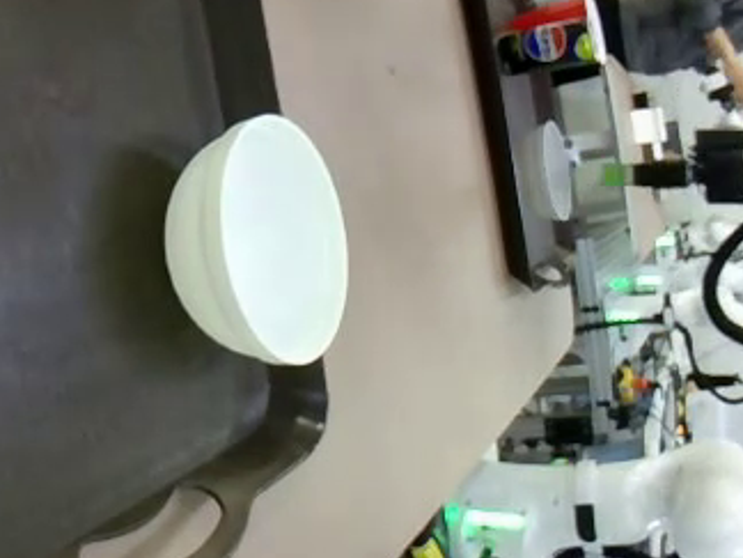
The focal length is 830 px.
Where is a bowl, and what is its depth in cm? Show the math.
Pixel: (253, 226)
Edge pixels: (256, 118), (256, 357)
Span in pixels = 357 - 118 = 239 px
Real span: about 10.2 cm
Depth = focal length * real span / span in pixels = 830 * 10.2 / 239 = 35.4 cm
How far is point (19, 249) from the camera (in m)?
0.298
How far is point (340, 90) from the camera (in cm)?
56.3
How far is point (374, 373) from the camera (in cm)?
57.2
